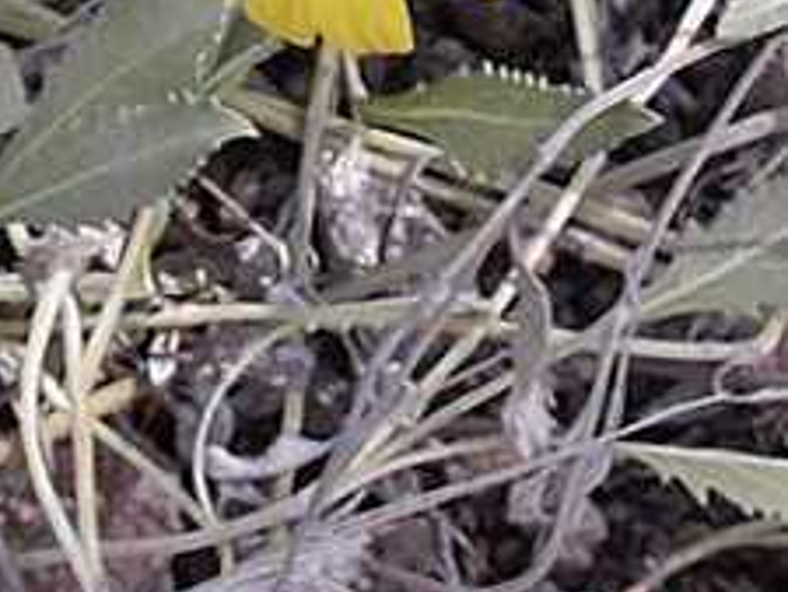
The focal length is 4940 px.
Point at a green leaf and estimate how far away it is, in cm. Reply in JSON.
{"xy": [499, 120], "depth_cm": 58.8}
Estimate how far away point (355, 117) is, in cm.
61.2
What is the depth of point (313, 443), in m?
0.581
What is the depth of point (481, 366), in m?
0.588
